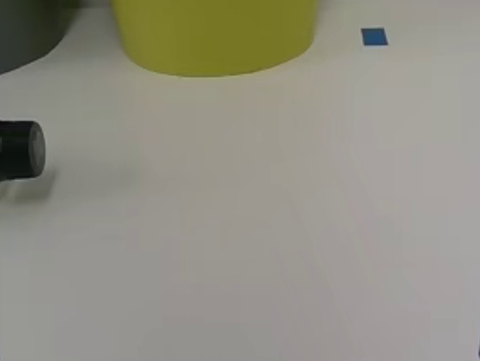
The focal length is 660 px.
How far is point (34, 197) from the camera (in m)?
0.36
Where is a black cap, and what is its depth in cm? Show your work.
Location: (7, 148)
Endpoints: (15, 121), (15, 178)
Apparent span = 178 − 121 = 57 px
Physical span ≈ 2.9 cm
Distance = focal length × physical span ÷ apparent span = 660 × 2.9 ÷ 57 = 33.6 cm
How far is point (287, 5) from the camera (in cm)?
47.6
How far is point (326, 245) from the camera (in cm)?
31.3
